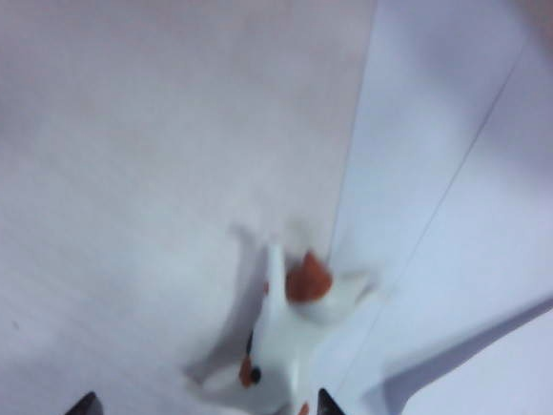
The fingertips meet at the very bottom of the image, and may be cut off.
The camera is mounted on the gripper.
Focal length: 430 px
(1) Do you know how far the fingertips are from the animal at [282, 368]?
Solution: 2.7 centimeters.
